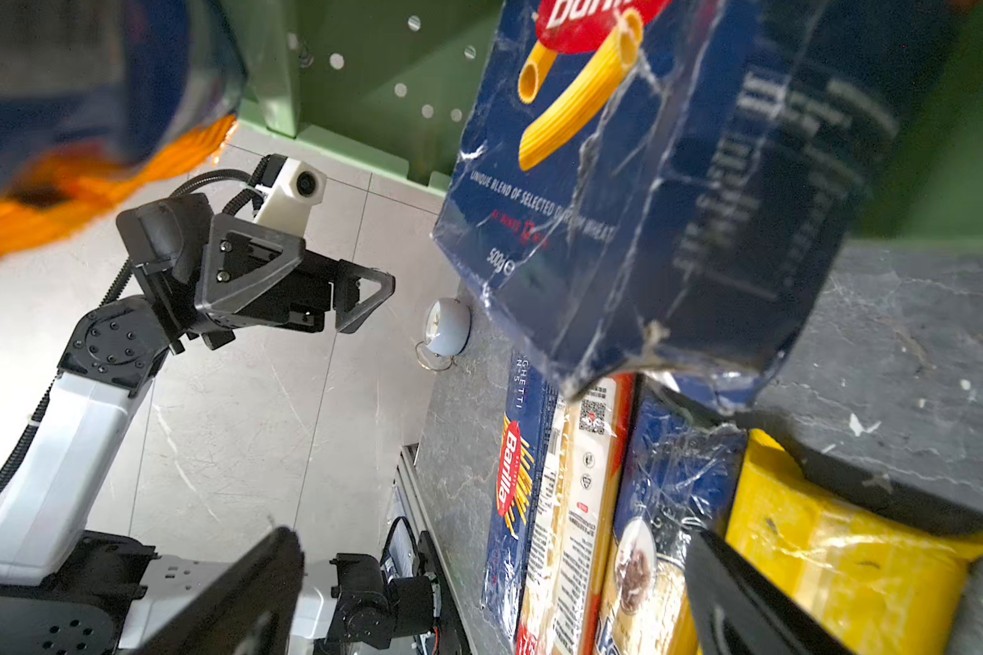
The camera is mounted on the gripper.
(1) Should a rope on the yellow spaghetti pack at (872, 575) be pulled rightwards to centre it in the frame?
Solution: No
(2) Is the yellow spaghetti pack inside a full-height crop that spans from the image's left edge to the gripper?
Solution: No
